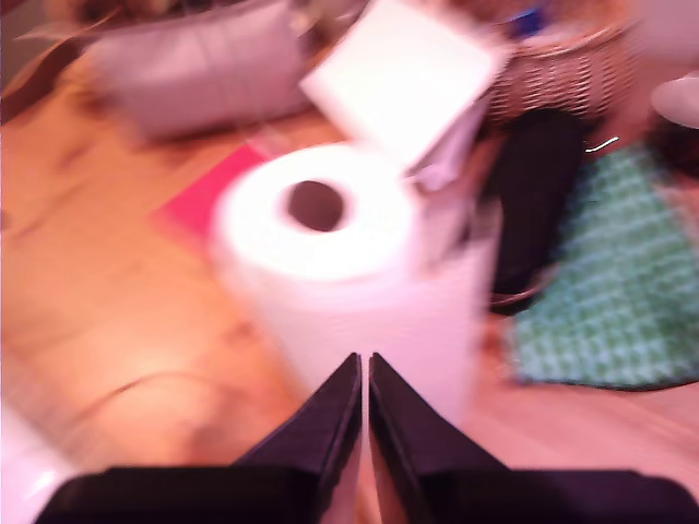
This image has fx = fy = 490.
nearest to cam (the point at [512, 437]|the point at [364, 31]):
the point at [512, 437]
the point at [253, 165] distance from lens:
61 centimeters
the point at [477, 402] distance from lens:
38 centimeters
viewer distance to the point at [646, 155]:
49 centimeters
